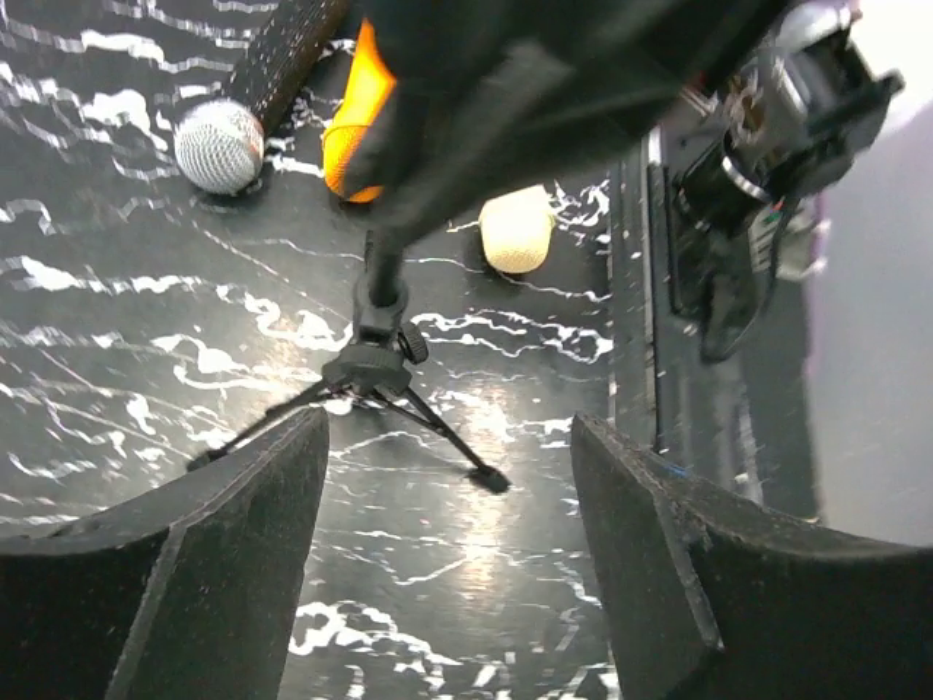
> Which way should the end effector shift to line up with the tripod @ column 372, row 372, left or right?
left
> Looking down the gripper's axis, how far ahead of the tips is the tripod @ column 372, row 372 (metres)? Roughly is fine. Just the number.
0.04
